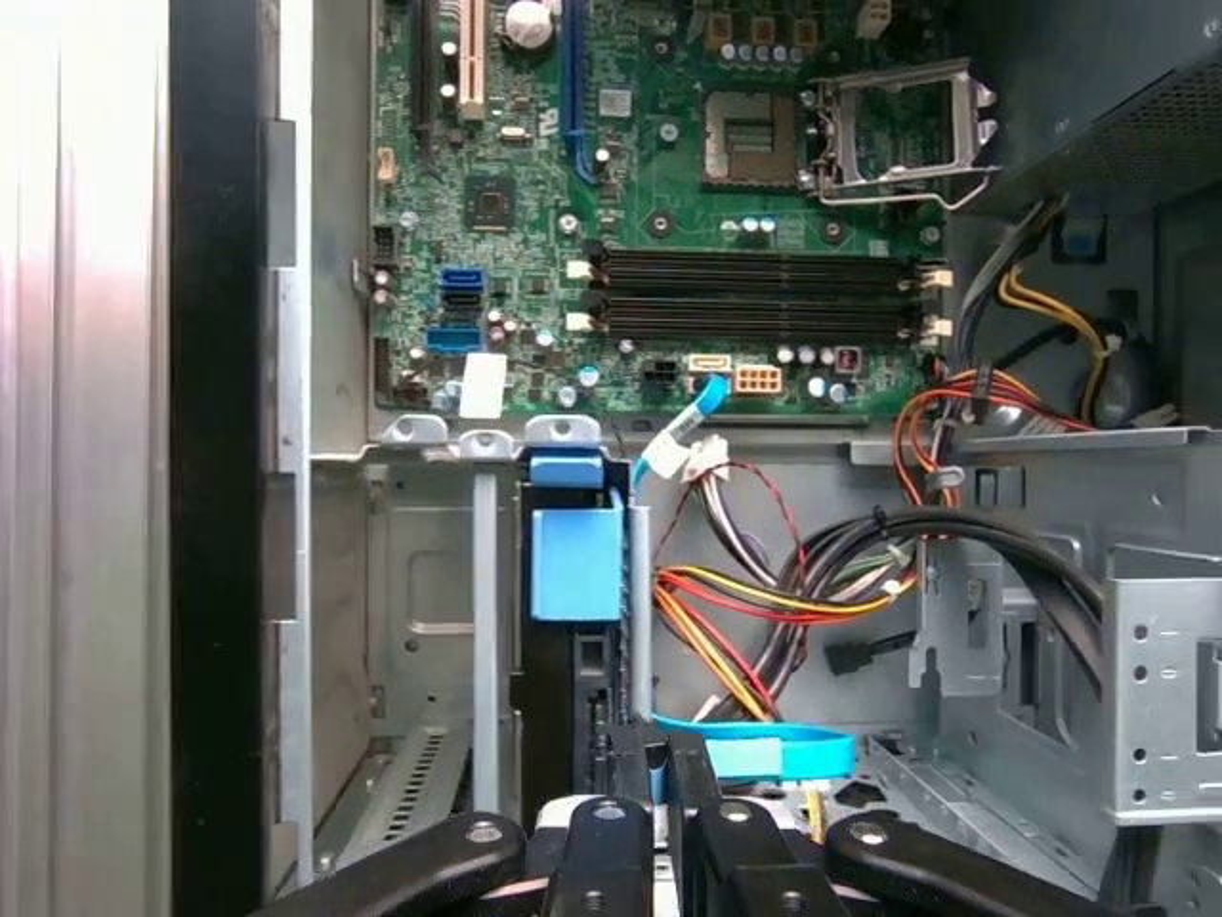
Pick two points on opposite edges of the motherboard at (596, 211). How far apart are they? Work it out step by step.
Actual size ≈ 24.4 cm
Edge pixels: (373, 211), (944, 211)
Apparent size = 944 − 373 = 571 px
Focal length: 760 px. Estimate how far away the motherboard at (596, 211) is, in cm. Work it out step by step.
Depth = focal length × actual size / apparent size = 760 × 24.4 / 571 = 32.5 cm
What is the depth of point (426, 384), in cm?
30.7
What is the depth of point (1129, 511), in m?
0.221
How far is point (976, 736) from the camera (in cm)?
31.2
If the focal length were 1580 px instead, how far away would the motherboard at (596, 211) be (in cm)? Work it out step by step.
Depth = focal length × actual size / apparent size = 1580 × 24.4 / 571 = 67.5 cm
